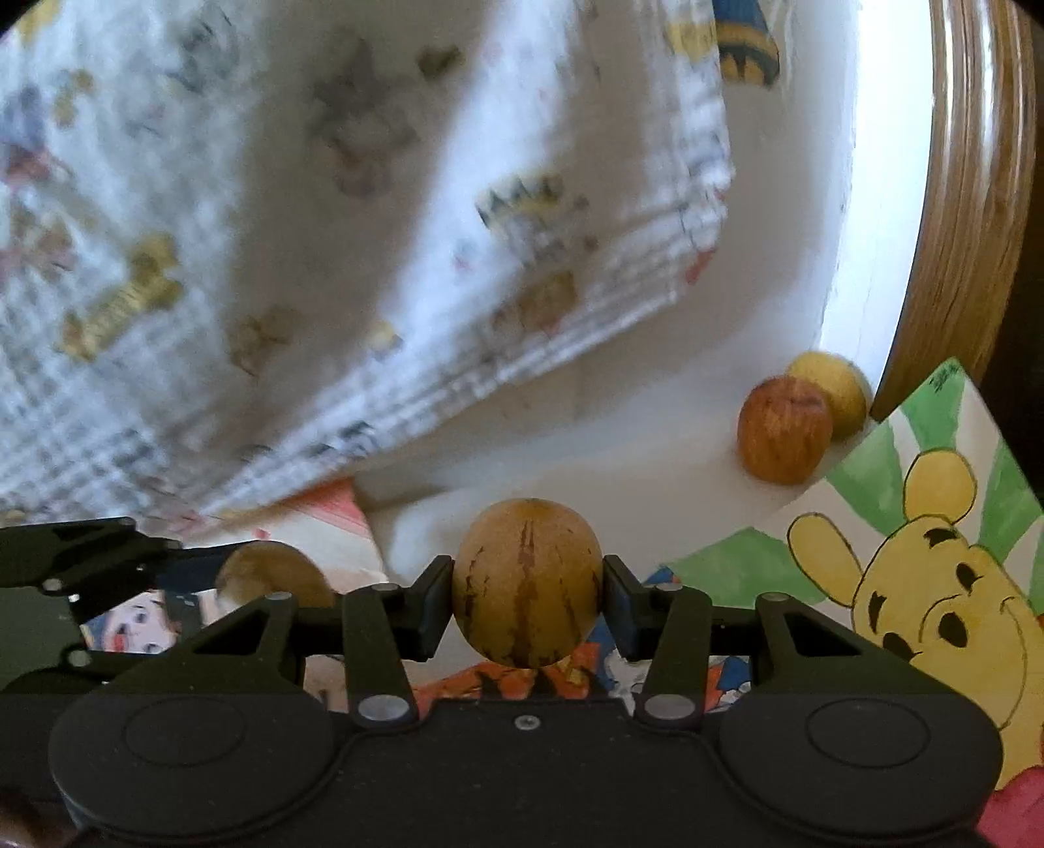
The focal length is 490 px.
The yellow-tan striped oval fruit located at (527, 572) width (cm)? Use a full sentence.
The width of the yellow-tan striped oval fruit located at (527, 572) is 3.9 cm.
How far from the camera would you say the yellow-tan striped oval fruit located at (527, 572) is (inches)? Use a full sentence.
The yellow-tan striped oval fruit located at (527, 572) has a depth from the camera of 4.6 in.
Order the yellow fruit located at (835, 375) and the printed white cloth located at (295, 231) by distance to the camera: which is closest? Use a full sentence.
In the comparison between the yellow fruit located at (835, 375) and the printed white cloth located at (295, 231), the closer to the camera is the printed white cloth.
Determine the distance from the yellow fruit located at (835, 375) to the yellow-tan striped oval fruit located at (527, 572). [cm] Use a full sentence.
The segment joining the yellow fruit located at (835, 375) and the yellow-tan striped oval fruit located at (527, 572) has a length of 28.7 cm.
